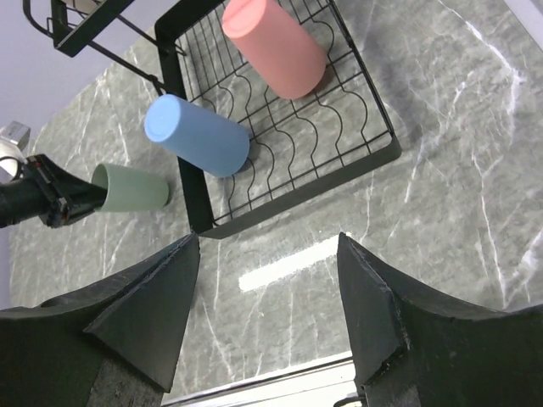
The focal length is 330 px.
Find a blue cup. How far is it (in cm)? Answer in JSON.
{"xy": [208, 140], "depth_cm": 42.2}
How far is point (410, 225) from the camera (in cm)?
38.5
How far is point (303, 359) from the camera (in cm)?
42.0
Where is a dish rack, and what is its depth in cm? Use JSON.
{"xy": [316, 142], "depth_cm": 46.0}
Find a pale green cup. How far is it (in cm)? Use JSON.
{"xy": [134, 190], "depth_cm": 51.1}
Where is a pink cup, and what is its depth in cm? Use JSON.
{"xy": [276, 46], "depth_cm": 37.7}
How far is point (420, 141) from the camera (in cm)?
39.6
